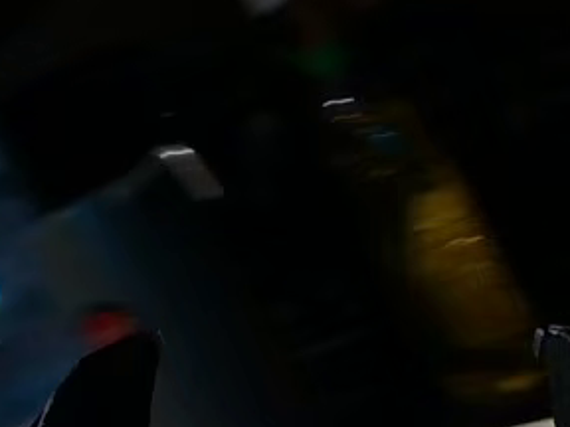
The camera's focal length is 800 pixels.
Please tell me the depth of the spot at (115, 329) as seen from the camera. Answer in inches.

Around 19.0 in.

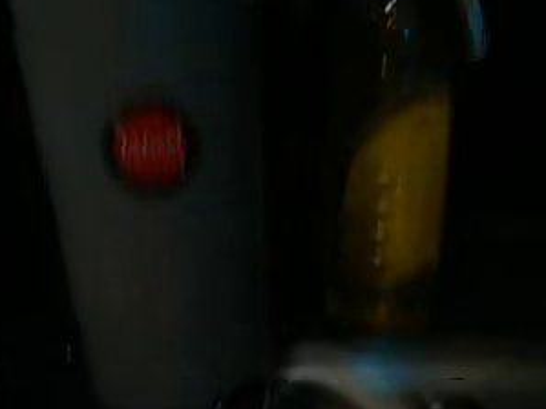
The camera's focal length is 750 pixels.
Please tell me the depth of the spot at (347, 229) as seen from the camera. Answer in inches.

Around 21.2 in.

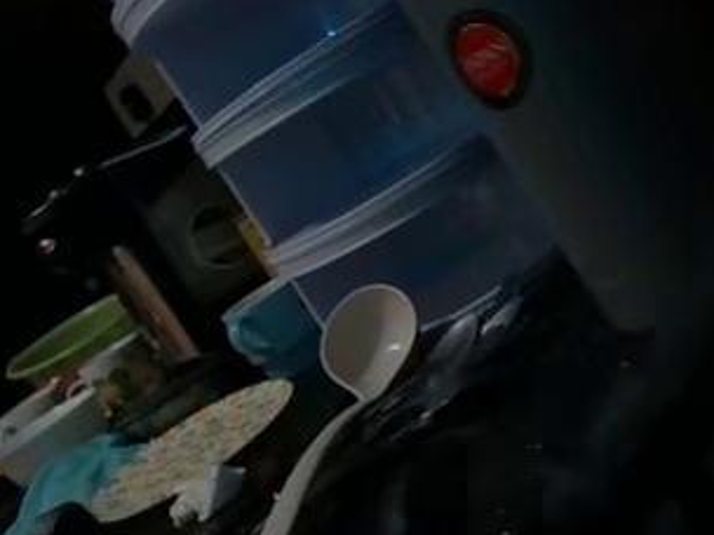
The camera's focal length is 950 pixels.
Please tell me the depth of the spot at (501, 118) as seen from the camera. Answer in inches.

Around 17.6 in.

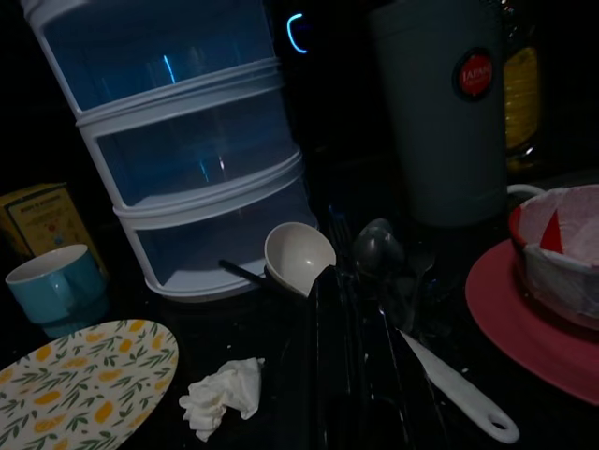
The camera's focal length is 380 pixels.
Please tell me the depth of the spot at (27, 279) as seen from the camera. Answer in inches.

Around 14.8 in.

